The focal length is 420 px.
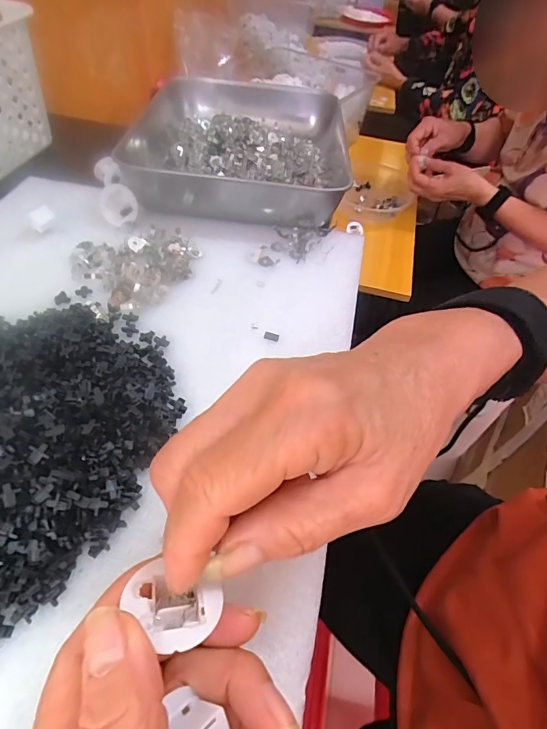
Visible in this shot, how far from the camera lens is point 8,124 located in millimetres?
382

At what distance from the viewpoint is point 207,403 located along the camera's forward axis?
0.833 feet

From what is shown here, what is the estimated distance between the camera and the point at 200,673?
0.473 feet

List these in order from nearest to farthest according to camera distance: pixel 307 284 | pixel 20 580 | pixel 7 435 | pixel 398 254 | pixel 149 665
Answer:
1. pixel 149 665
2. pixel 20 580
3. pixel 7 435
4. pixel 307 284
5. pixel 398 254

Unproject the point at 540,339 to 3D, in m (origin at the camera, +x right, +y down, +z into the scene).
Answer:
(0.119, -0.011, 0.187)

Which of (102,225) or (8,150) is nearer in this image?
(102,225)

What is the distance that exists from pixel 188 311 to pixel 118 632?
0.694 feet

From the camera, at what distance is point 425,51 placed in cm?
156.0

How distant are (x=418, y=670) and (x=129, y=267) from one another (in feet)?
1.133

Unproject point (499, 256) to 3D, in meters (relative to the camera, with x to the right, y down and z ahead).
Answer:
(0.469, -0.224, 0.875)

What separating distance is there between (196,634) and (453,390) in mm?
126

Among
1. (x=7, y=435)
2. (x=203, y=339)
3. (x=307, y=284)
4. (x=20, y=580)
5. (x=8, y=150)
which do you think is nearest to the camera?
(x=20, y=580)

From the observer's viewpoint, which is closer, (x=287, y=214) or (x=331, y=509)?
(x=331, y=509)

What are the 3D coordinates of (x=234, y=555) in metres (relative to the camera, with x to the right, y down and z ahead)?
(-0.013, 0.065, 0.142)

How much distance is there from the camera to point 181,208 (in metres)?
0.362

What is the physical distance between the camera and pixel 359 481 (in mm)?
139

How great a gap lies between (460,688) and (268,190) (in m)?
0.364

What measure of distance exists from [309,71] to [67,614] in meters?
1.488

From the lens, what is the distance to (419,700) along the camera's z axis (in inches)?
10.62

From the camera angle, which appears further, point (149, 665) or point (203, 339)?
point (203, 339)

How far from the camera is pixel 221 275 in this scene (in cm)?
32.7

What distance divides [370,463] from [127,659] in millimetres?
91

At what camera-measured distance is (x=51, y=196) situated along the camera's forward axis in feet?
1.237
